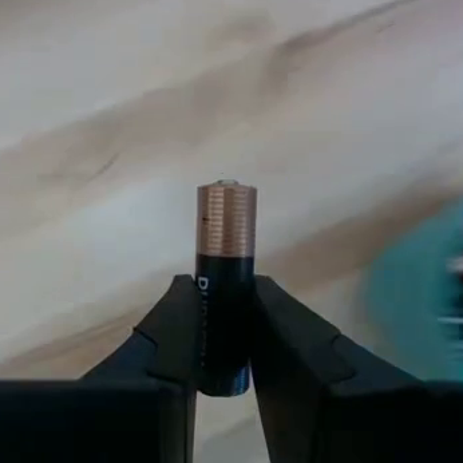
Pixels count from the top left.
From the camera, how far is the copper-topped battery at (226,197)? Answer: 9.7 cm or so.
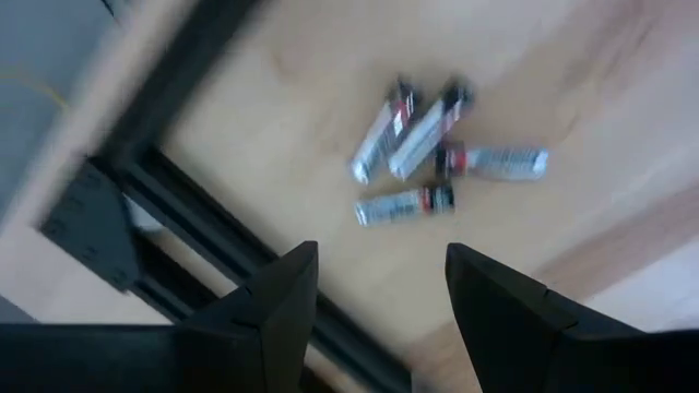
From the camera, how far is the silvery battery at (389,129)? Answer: 16.1 cm or so.
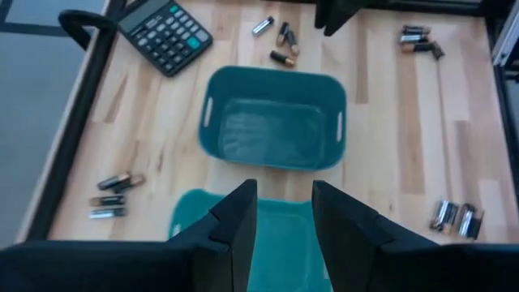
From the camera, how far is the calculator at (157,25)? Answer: 48.5 cm or so.
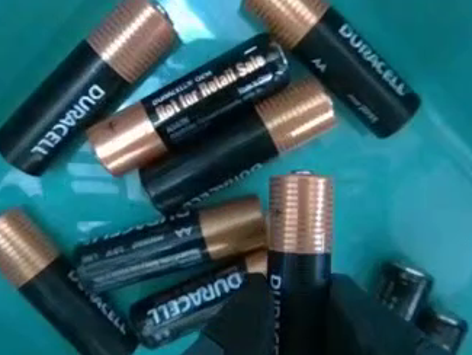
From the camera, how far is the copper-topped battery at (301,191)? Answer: 9.6 cm or so.
